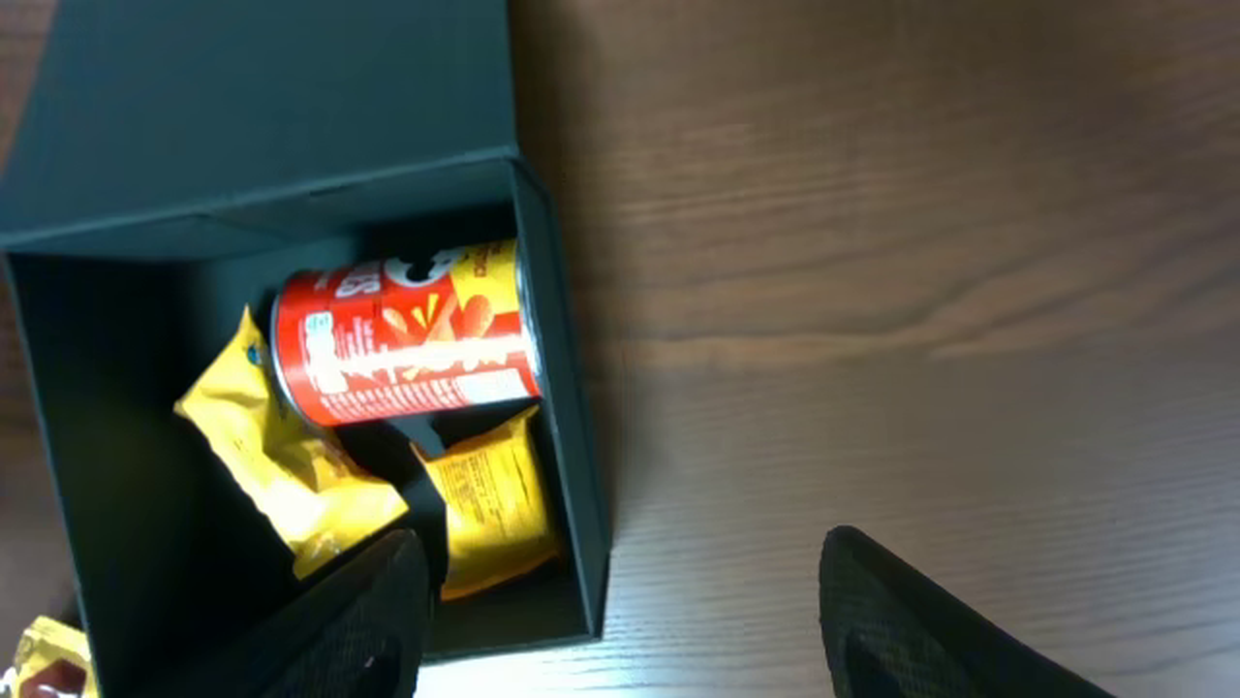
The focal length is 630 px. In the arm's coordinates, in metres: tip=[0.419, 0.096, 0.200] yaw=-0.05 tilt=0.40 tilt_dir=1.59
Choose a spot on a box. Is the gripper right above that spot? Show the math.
Box: at (264, 138)
Going straight down, the gripper lands at: (630, 404)
Error right in the image ≈ -0.140 m
Error up in the image ≈ 0.109 m
Image right, in the arm's axes = (cos(yaw), sin(yaw)) = (cos(-0.05), sin(-0.05)) = (0.999, -0.050)
Image up, in the arm's axes = (-sin(yaw), cos(yaw)) = (0.050, 0.999)
Move = error right * image right + error up * image up = -0.140 * (0.999, -0.050) + 0.109 * (0.050, 0.999) = (-0.134, 0.116) m
Goal = tip + move = (0.419, 0.096) + (-0.134, 0.116) = (0.285, 0.212) m
Distance to move = sqrt((-0.134)^2 + 0.116^2) = 0.177 m
Lined up (within 0.02 m)? 0.177 >= 0.02, so no
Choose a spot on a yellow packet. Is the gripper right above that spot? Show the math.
Yellow packet: at (485, 475)
Going straight down, the gripper lands at: (630, 404)
Error right in the image ≈ -0.063 m
Error up in the image ≈ -0.027 m
Image right, in the arm's axes = (cos(yaw), sin(yaw)) = (cos(-0.05), sin(-0.05)) = (0.999, -0.050)
Image up, in the arm's axes = (-sin(yaw), cos(yaw)) = (0.050, 0.999)
Move = error right * image right + error up * image up = -0.063 * (0.999, -0.050) + (-0.027) * (0.050, 0.999) = (-0.064, -0.024) m
Goal = tip + move = (0.419, 0.096) + (-0.064, -0.024) = (0.355, 0.072) m
Distance to move = sqrt((-0.064)^2 + (-0.024)^2) = 0.068 m
Lined up (within 0.02 m)? 0.068 >= 0.02, so no
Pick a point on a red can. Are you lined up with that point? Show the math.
Red can: at (402, 340)
Going straight down, the gripper lands at: (630, 404)
Error right in the image ≈ -0.086 m
Error up in the image ≈ 0.033 m
Image right, in the arm's axes = (cos(yaw), sin(yaw)) = (cos(-0.05), sin(-0.05)) = (0.999, -0.050)
Image up, in the arm's axes = (-sin(yaw), cos(yaw)) = (0.050, 0.999)
Move = error right * image right + error up * image up = -0.086 * (0.999, -0.050) + 0.033 * (0.050, 0.999) = (-0.084, 0.037) m
Goal = tip + move = (0.419, 0.096) + (-0.084, 0.037) = (0.335, 0.133) m
Distance to move = sqrt((-0.084)^2 + 0.037^2) = 0.092 m
Lined up (within 0.02 m)? 0.092 >= 0.02, so no
